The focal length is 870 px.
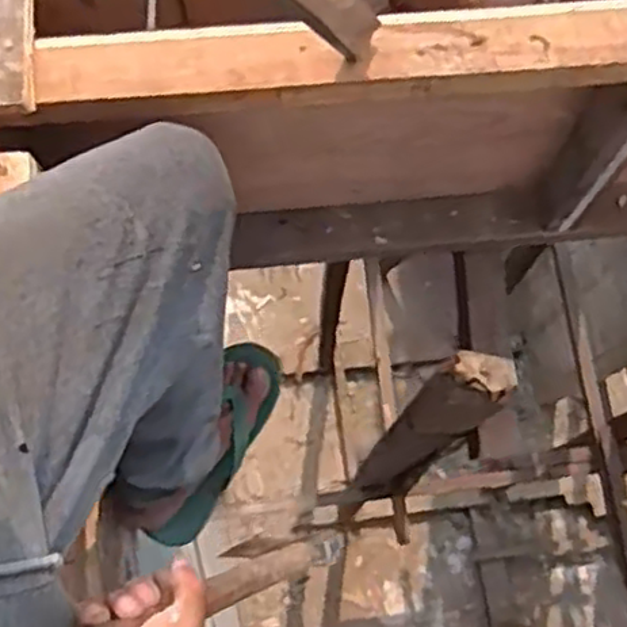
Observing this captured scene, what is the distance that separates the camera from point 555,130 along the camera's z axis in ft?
2.971

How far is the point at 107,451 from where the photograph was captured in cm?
60.8

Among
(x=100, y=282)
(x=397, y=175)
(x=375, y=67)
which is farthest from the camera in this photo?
(x=397, y=175)

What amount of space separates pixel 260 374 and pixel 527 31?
505 mm

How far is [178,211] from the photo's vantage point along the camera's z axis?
0.602m

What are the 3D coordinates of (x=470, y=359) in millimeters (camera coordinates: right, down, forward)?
(138, 40, 772)

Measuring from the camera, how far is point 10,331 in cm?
54.7

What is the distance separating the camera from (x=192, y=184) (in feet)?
2.016

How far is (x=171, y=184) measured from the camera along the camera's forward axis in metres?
0.605

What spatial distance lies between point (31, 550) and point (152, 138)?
0.290 m

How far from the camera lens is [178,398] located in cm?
79.0

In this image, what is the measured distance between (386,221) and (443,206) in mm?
71

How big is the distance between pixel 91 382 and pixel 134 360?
0.109 ft

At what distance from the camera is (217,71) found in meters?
0.685

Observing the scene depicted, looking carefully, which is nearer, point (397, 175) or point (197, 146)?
point (197, 146)

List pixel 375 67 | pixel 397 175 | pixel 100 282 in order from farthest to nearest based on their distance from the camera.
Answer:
1. pixel 397 175
2. pixel 375 67
3. pixel 100 282

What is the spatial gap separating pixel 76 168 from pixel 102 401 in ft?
0.534

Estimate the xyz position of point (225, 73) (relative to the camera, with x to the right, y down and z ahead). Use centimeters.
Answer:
(-7.0, -19.0, 68.4)

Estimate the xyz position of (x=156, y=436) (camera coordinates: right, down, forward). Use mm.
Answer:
(-147, 114, 820)

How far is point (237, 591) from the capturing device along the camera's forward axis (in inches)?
24.24

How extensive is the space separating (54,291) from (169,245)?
0.086 metres

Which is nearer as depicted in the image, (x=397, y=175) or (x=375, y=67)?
(x=375, y=67)
